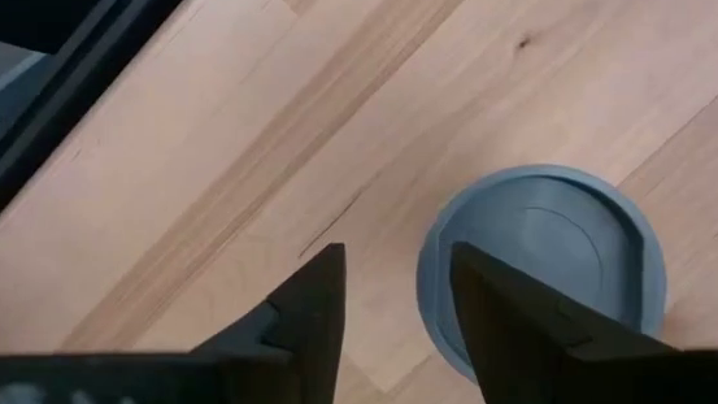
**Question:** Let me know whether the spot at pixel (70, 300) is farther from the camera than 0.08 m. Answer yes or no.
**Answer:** yes

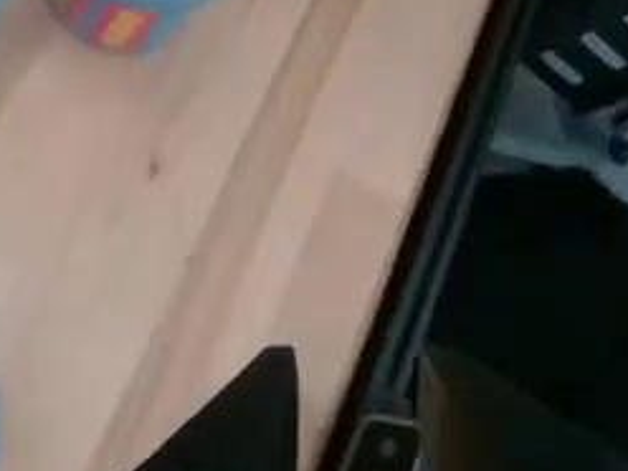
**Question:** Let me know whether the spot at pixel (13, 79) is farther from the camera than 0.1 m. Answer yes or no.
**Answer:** yes

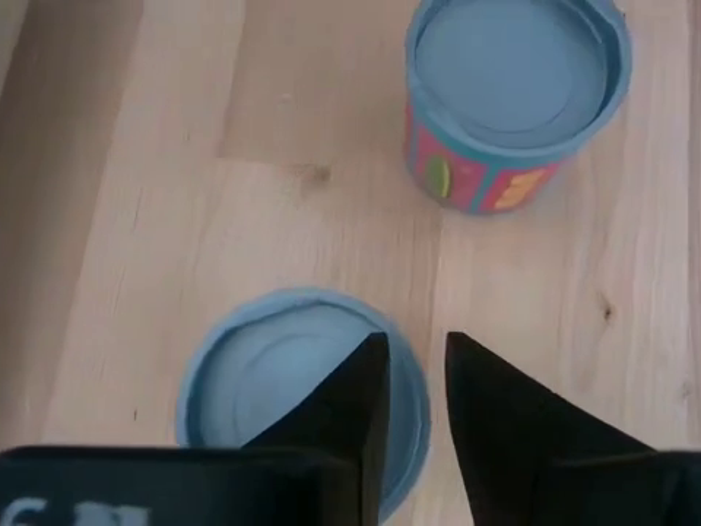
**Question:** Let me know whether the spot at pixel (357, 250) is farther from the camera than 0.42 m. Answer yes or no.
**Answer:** no

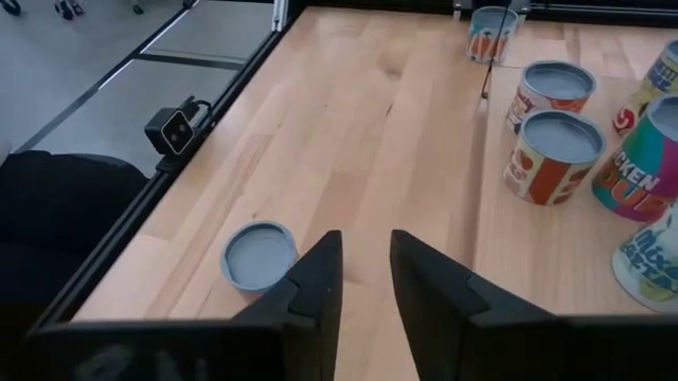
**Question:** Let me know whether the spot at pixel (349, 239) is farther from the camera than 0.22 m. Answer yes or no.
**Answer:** yes

